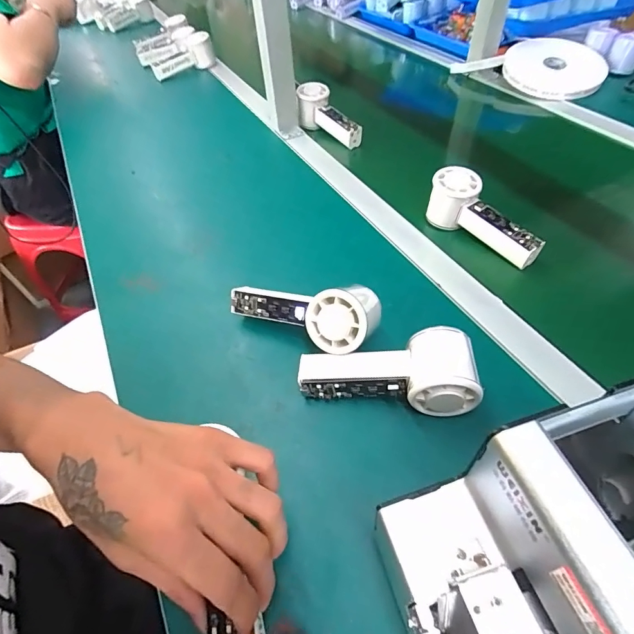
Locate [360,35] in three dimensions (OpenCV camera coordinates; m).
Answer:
(0.126, -0.818, 1.135)

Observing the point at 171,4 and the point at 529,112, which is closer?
the point at 529,112

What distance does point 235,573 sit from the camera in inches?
8.34

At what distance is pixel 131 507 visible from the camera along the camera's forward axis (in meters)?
0.199

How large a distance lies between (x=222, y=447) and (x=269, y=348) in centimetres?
82.9

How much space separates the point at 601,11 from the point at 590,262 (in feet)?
2.549

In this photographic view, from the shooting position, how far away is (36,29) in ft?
2.485

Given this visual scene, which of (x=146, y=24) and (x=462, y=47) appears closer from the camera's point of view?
(x=462, y=47)

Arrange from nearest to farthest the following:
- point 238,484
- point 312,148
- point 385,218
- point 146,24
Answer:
point 238,484 → point 385,218 → point 312,148 → point 146,24

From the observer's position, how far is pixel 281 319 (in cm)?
38.5

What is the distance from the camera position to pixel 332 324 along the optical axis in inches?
13.55

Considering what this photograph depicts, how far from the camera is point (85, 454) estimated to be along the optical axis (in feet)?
0.718

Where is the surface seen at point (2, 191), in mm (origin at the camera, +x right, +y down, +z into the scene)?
(-821, -326, 1018)

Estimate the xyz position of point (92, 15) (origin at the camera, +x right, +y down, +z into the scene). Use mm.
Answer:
(-772, -1035, 1341)

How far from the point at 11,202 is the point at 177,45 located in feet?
1.956

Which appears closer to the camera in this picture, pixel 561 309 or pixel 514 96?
pixel 561 309

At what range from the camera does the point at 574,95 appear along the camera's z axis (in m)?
0.725

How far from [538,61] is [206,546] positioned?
0.977 metres

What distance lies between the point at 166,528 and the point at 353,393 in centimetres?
18.5

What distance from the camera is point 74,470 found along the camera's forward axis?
0.214 meters

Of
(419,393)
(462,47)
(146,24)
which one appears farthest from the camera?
(146,24)

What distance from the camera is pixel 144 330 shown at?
113.7 cm

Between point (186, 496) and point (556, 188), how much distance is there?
23.53 inches
